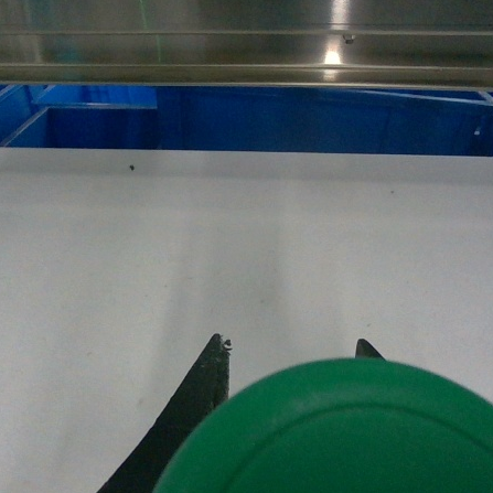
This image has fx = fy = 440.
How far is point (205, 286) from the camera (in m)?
0.284
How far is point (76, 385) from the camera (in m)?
0.241
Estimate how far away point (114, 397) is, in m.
0.235
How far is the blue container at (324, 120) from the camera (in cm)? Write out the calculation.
Physical size ≈ 46.9 cm
Opposite edges: (161, 117), (490, 124)
Size in pixels = √((490 − 161)² + (124 − 117)²) = 329 px
Depth = focal length × physical size ÷ size in pixels = 440 × 46.9 ÷ 329 = 62.7 cm
